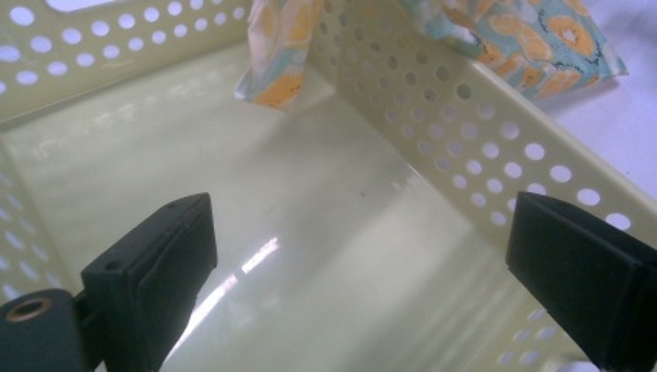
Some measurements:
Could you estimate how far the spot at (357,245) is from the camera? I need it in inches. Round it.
8
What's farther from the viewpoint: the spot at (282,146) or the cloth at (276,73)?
spot at (282,146)
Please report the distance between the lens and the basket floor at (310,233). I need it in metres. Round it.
0.19
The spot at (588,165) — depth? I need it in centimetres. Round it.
14
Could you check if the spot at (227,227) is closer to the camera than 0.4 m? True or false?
True.
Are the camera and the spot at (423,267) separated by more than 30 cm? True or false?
False.
